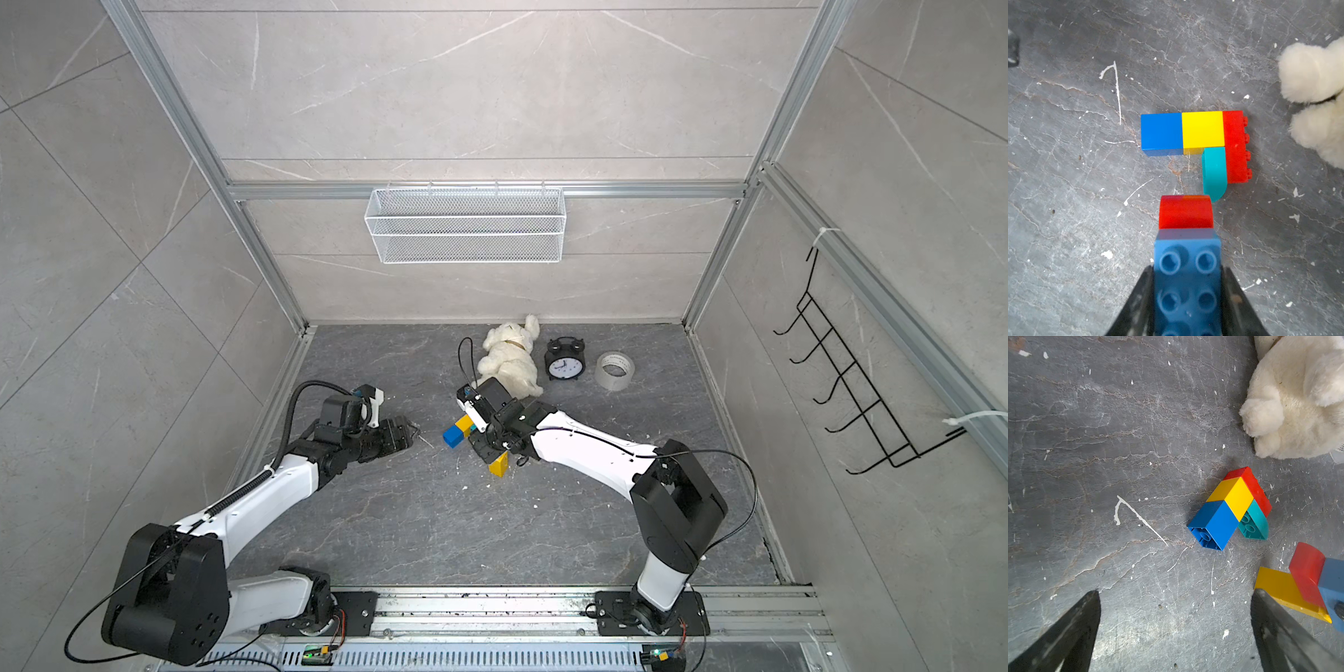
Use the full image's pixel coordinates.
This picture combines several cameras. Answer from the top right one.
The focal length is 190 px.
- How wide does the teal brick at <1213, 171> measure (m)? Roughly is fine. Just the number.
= 0.02
